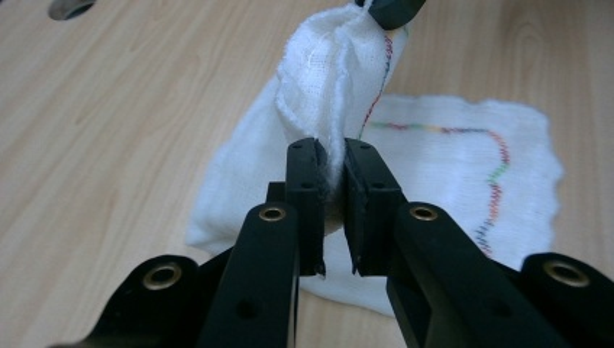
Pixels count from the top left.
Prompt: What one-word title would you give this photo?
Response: Grasp

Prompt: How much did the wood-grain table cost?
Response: The photo can't tell us what the table cost.

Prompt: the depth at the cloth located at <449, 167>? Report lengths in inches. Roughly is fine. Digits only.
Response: 7

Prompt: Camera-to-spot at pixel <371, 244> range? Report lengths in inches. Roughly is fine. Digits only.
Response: 3

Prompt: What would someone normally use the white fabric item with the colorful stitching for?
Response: Wiping or cleaning surfaces

